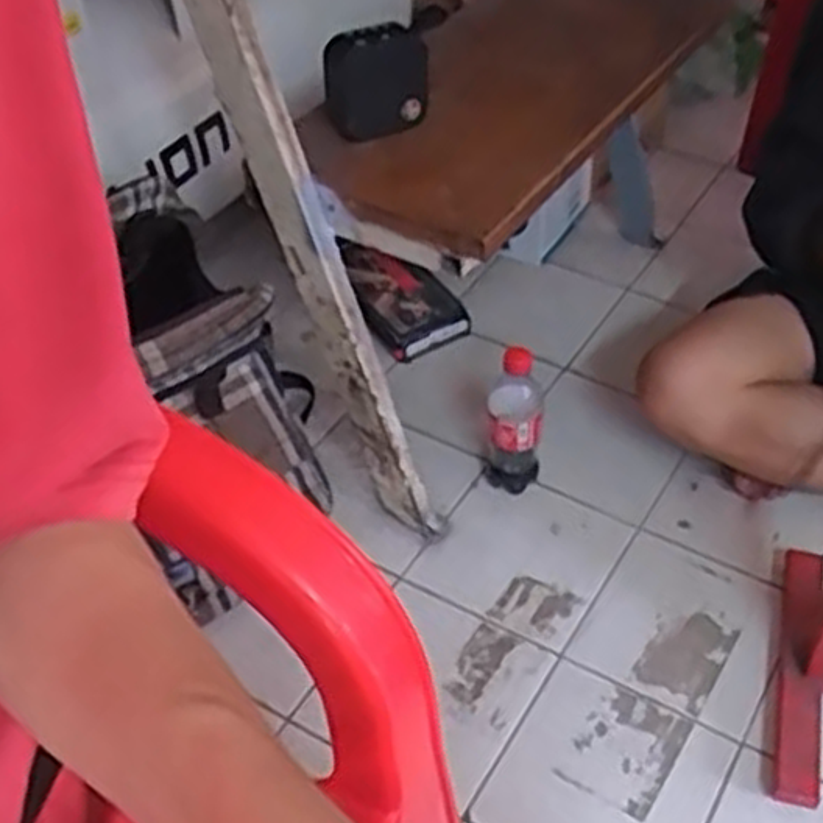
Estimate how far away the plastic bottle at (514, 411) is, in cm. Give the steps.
Edge pixels: (517, 345), (512, 494)
Actual size ≈ 17.3 cm
Apparent size = √((517 − 512)² + (494 − 345)²) = 149 px
Focal length ≈ 1070 px
Depth = focal length × actual size / apparent size = 1070 × 17.3 / 149 = 124.2 cm
